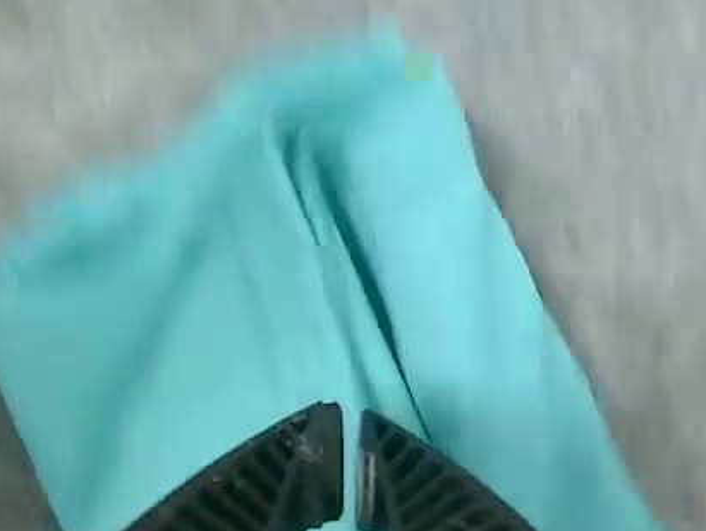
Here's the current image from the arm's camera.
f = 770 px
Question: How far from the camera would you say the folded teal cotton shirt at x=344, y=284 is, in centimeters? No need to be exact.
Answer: roughly 20 cm

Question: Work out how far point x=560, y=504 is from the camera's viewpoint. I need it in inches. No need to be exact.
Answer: roughly 8 in

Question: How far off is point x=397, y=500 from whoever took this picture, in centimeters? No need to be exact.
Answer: roughly 11 cm

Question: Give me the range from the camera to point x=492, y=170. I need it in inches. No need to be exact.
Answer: roughly 8 in

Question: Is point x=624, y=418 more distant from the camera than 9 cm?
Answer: yes

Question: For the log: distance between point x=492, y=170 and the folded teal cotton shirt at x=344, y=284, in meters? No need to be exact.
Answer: roughly 0.05 m

